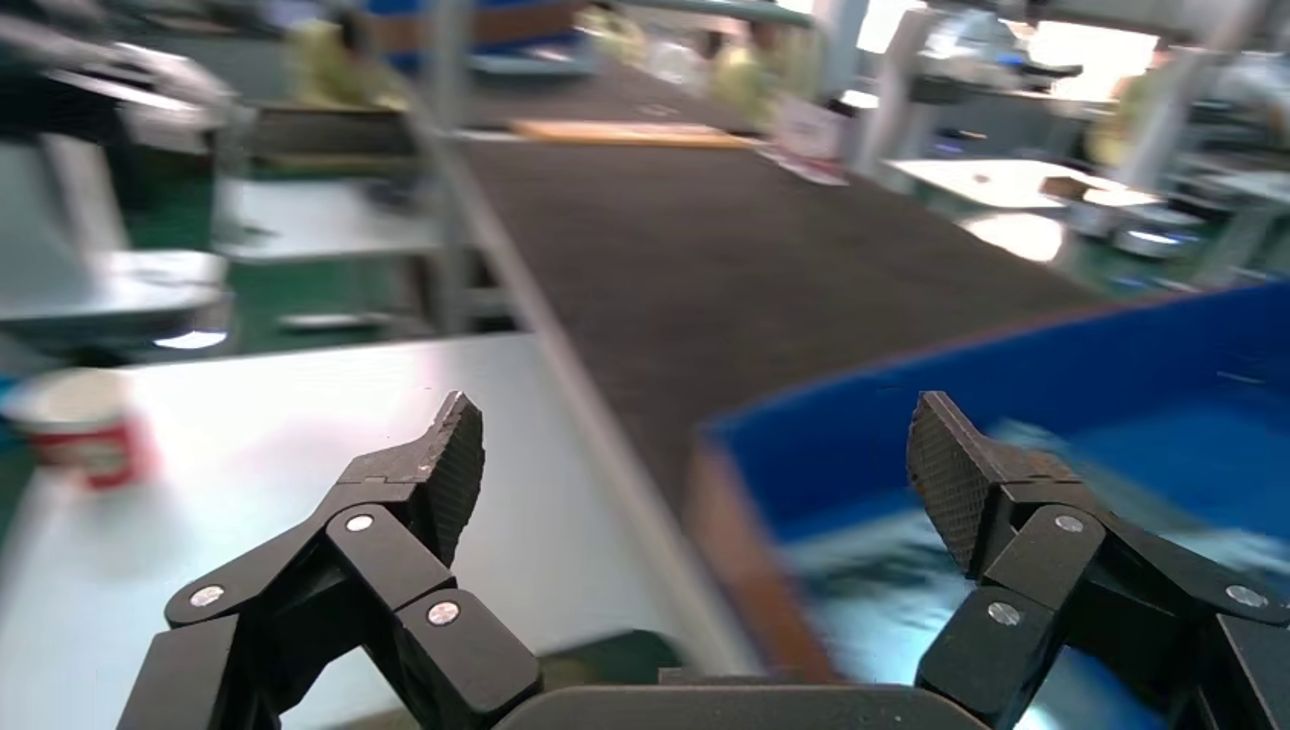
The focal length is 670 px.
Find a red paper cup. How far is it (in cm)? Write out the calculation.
Position in the image: (64, 409)
Opposite edges: (58, 371), (82, 475)
Size in pixels = √((82 − 58)² + (475 − 371)²) = 107 px
Actual size ≈ 10.2 cm
Depth = focal length × actual size ÷ size in pixels = 670 × 10.2 ÷ 107 = 63.9 cm
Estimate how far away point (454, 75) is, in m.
0.98
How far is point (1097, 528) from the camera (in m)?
0.10
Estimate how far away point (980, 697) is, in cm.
6.9
